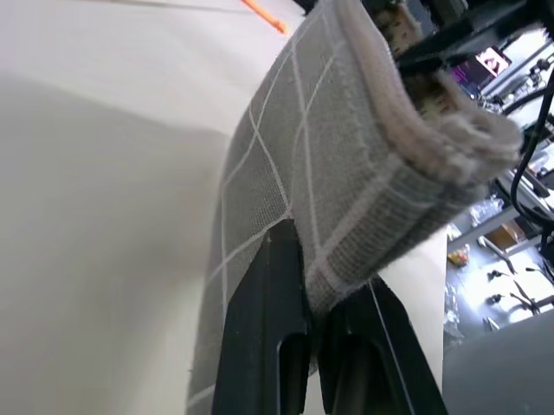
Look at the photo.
- Is it more than 4 cm from the camera to point (440, 220)? Yes or no?
= yes
- Quick one: depth of point (283, 173), in cm? Digits only.
= 10.6
- Let me check the distance from point (440, 220) to point (323, 228). Answer in cm. Digits only.
= 2.0
- How much distance separates the camera from point (305, 116), in cm? Digits only.
= 9.4
- So how far is point (313, 269) from point (305, 116), in cm? Digits only.
= 4.7
- Estimate the distance between the camera and point (303, 278). Answer in cm. Digits only.
= 6.5
